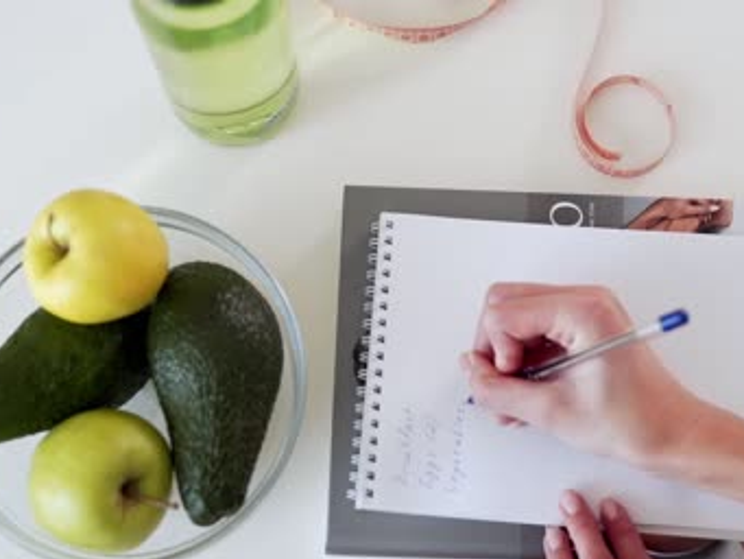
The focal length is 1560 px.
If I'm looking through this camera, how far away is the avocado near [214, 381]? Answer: 29.4 inches
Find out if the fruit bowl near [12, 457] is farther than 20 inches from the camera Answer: Yep
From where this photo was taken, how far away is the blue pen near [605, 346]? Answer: 28.8 inches
